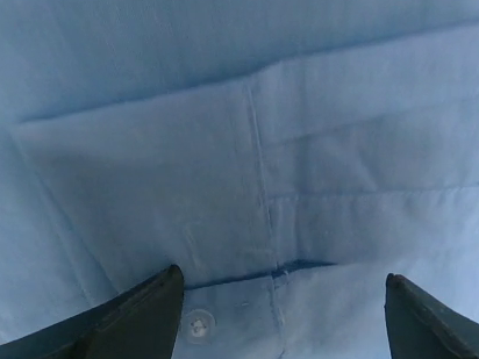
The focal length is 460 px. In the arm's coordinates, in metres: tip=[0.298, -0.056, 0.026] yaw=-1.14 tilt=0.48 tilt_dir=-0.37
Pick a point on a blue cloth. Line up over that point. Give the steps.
Blue cloth: at (295, 124)
Spot straight below the gripper: (274, 264)
Offset right in the image ≈ 0.007 m
Offset up in the image ≈ 0.049 m
Image right, in the arm's axes = (cos(yaw), sin(yaw)) = (cos(-1.14), sin(-1.14)) = (0.418, -0.909)
Image up, in the arm's axes = (-sin(yaw), cos(yaw)) = (0.909, 0.418)
Move = offset right × image right + offset up × image up = 0.007 × (0.418, -0.909) + 0.049 × (0.909, 0.418) = (0.047, 0.014) m
New position = tip + move = (0.298, -0.056) + (0.047, 0.014) = (0.345, -0.042) m
Distance to move = √(0.047² + 0.014²) = 0.049 m
Lined up already (within 0.02 m)? 0.049 ≥ 0.02, so no
